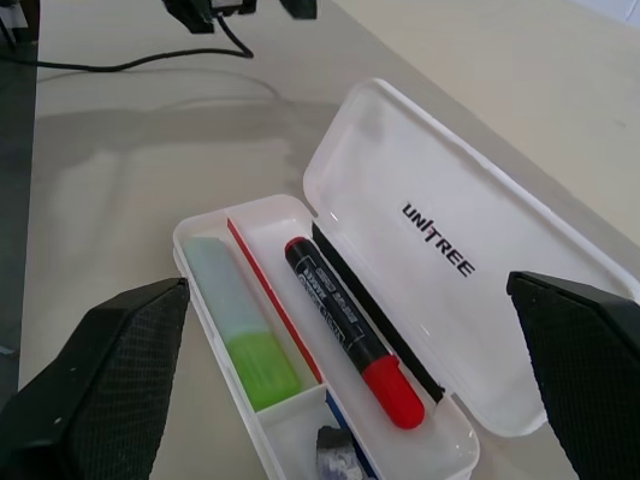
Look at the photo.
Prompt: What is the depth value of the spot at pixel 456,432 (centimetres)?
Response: around 20.9 centimetres

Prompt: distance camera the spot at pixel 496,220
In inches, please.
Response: around 8.5 inches

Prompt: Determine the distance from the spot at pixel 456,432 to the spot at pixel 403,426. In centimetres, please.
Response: around 2.5 centimetres

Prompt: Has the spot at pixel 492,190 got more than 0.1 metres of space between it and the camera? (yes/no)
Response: yes

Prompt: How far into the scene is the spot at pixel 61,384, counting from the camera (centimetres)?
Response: around 5.9 centimetres

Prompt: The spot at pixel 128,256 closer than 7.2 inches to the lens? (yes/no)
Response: no

